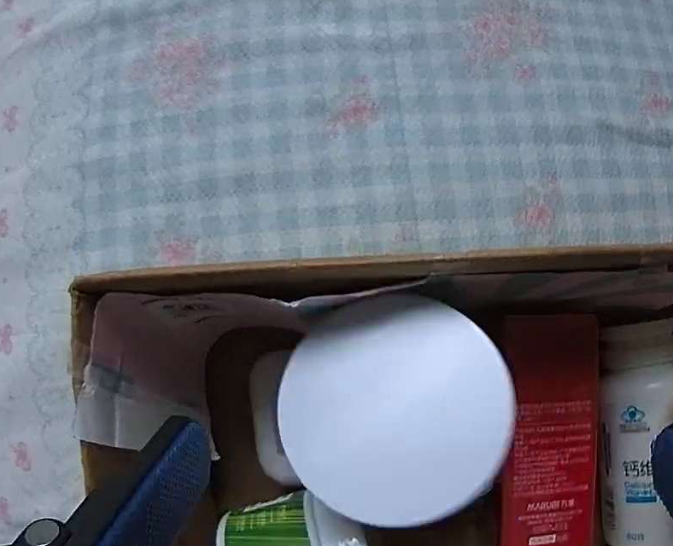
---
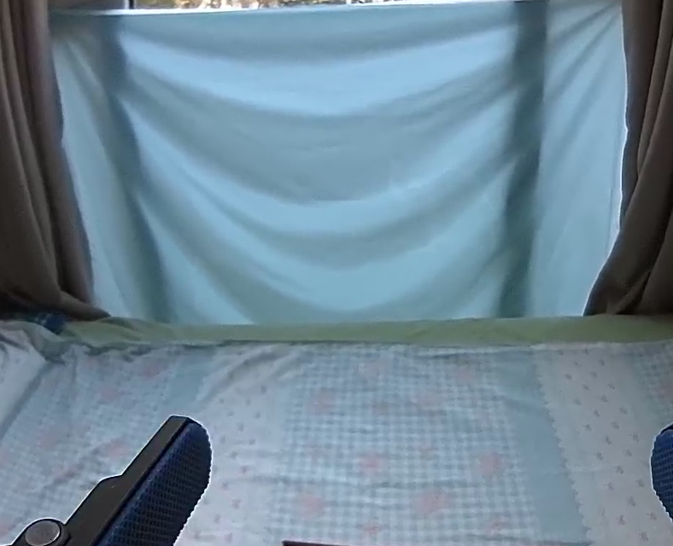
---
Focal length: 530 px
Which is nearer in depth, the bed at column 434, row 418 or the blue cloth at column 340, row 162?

The bed

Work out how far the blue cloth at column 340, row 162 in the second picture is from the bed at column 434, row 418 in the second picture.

Approximately 578 millimetres

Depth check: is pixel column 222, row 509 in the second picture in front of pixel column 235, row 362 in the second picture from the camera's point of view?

Yes

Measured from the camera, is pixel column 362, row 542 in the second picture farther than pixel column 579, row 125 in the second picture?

No

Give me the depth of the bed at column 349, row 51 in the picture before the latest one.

Approximately 243 millimetres

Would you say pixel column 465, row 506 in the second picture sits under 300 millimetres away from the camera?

No

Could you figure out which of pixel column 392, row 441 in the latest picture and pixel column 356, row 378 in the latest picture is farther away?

Pixel column 356, row 378 in the latest picture

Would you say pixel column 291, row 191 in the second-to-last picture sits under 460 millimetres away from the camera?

Yes

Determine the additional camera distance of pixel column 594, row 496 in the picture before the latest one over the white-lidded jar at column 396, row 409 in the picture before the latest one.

Approximately 37 millimetres

